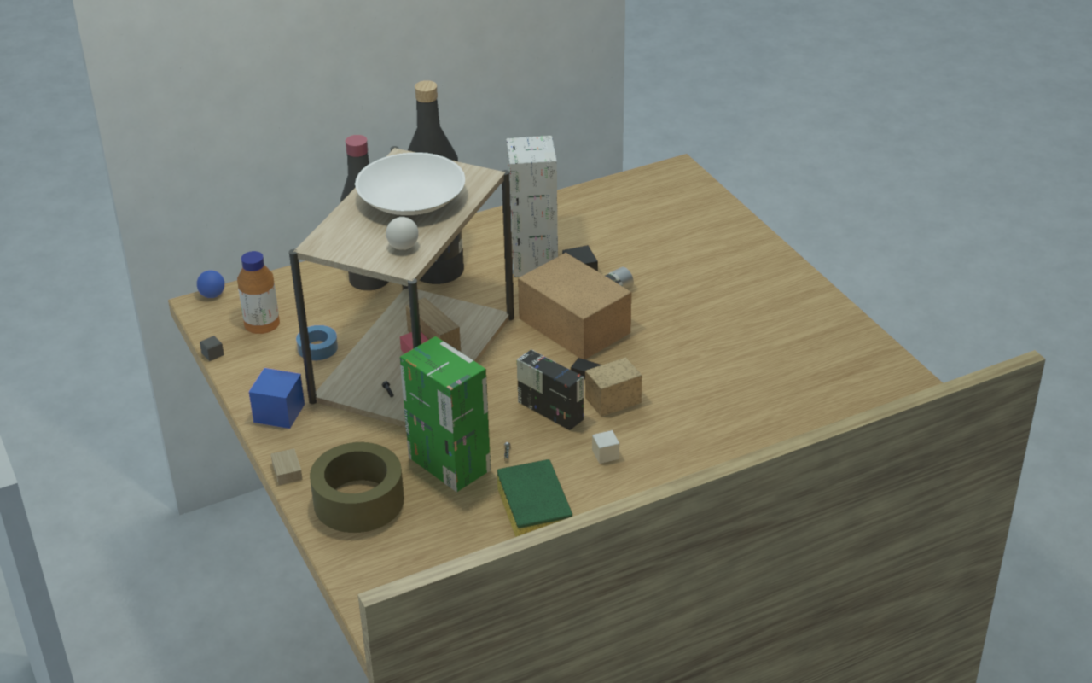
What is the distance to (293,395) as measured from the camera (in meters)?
2.108

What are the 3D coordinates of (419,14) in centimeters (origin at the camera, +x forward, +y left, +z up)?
(254.9, 19.7, 50.7)

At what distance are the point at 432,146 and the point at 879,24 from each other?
7.888 ft

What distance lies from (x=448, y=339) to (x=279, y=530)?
80.3 cm

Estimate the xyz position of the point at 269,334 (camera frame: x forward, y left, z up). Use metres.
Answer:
(2.277, 0.384, 0.010)

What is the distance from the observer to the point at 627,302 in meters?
2.228

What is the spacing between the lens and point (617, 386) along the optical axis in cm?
210.7

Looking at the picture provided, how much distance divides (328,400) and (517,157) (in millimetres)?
432

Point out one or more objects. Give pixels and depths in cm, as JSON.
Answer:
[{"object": "ball", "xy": [402, 233], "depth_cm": 198.6}]

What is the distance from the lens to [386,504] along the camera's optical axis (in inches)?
76.96

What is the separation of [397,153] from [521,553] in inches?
26.94

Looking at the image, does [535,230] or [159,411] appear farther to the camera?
[159,411]

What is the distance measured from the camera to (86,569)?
2.779m

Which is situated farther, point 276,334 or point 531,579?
point 276,334

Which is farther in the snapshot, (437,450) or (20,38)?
(20,38)

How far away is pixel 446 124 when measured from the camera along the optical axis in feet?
8.809

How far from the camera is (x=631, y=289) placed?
2348 mm

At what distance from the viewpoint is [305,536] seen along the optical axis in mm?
1957
